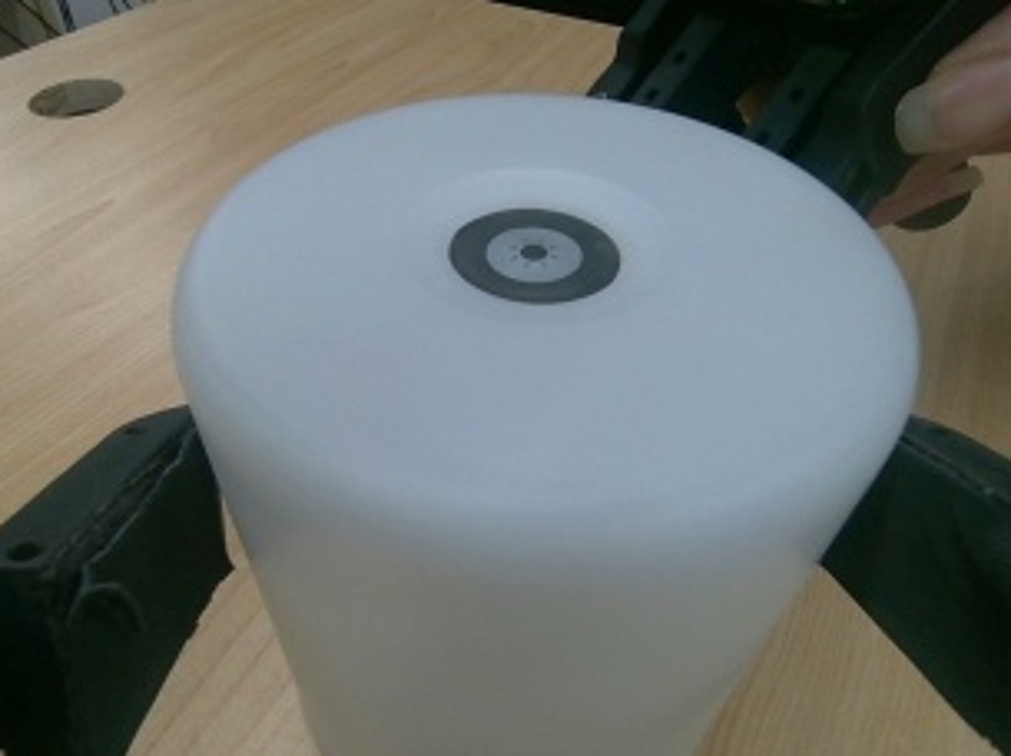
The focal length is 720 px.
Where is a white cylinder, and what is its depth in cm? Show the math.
Position in the image: (548, 329)
Endpoints: (210, 445), (890, 445)
Span in pixels = 890 - 210 = 680 px
Actual span ≈ 5.8 cm
Depth = focal length × actual span / span in pixels = 720 × 5.8 / 680 = 6.1 cm
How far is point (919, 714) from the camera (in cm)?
16.4
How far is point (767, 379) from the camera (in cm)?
6.0
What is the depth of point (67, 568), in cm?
6.3
